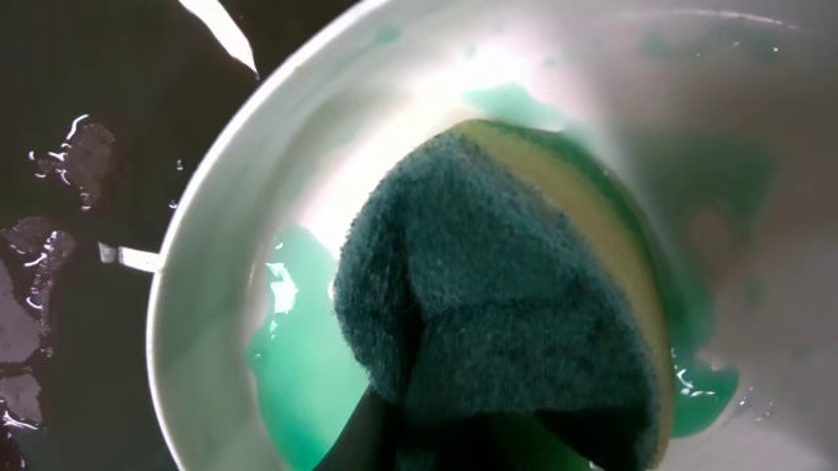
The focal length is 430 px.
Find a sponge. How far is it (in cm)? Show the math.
Position in the image: (499, 306)
Endpoints: (491, 414), (543, 131)
Size in the image = sqrt((543 - 491)^2 + (414 - 131)^2) = 288 px
Actual size ≈ 5.1 cm
Distance from the camera = focal length * actual size / size in the image = 430 * 5.1 / 288 = 7.6 cm
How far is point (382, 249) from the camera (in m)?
0.077
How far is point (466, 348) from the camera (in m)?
0.072
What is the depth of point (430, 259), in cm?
7.4
